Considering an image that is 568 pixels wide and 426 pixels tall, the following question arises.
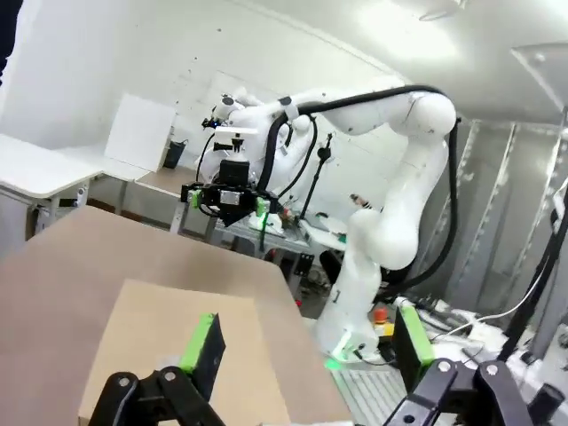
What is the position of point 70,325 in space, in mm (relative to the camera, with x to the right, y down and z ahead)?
(-292, 147, 352)

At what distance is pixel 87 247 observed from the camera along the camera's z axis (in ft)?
1.853

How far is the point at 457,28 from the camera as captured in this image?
1.827 m

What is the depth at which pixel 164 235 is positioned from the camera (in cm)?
80.3

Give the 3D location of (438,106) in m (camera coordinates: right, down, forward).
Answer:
(0.319, -0.229, 0.586)

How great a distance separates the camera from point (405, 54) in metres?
2.632

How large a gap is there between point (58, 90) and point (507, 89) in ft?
11.874

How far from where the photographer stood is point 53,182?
0.810 m

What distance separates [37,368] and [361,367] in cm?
73.8

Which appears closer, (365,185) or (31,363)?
(31,363)

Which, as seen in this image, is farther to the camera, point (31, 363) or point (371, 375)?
point (371, 375)

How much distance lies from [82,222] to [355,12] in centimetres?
262.2

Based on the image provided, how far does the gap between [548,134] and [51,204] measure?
3376 millimetres

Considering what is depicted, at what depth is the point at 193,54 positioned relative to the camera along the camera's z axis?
272.5 cm

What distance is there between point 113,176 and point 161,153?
487 millimetres

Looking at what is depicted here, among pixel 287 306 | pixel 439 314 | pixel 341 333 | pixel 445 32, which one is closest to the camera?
pixel 287 306

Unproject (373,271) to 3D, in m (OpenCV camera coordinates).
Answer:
(0.221, 0.134, 0.776)

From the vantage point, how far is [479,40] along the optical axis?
71.38 inches

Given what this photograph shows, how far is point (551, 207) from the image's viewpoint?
195.2cm

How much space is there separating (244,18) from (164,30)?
79.7 centimetres

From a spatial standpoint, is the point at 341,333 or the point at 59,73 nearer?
the point at 341,333

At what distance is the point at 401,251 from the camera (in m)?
0.703

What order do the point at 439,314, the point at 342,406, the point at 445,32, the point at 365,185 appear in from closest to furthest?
the point at 342,406 → the point at 439,314 → the point at 445,32 → the point at 365,185
